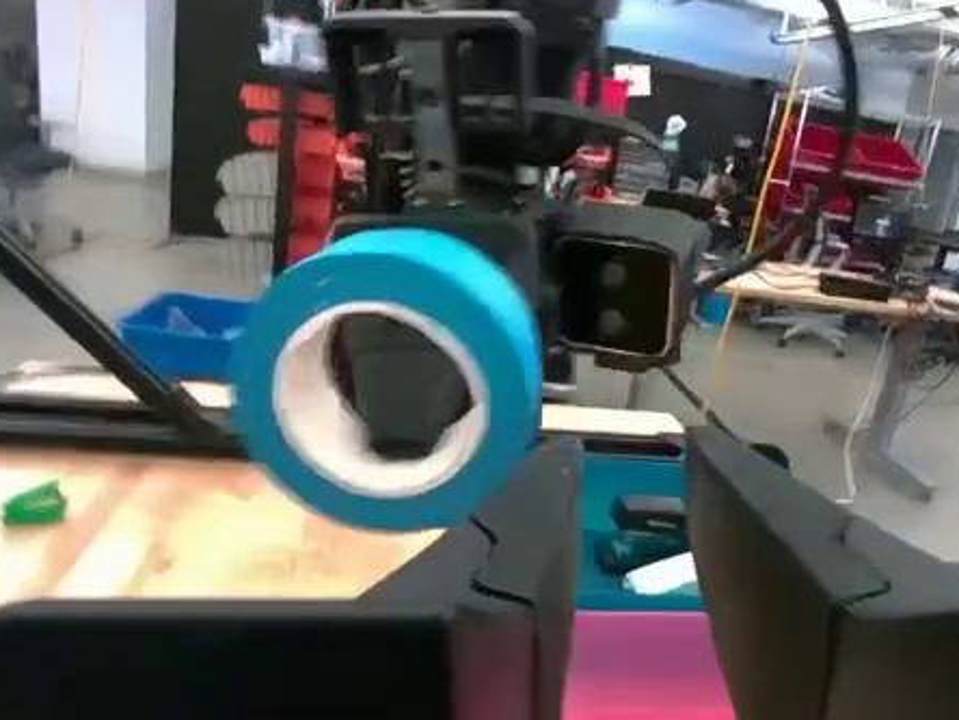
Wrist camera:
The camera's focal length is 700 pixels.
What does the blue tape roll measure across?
Around 6.2cm, I'd say.
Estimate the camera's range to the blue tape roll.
Estimated at 13.1cm.
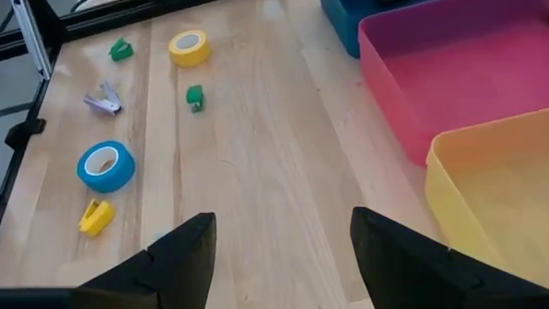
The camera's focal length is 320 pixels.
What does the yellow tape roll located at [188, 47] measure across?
Around 6.1cm, I'd say.
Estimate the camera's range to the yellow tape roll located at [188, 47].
Estimated at 50.5cm.
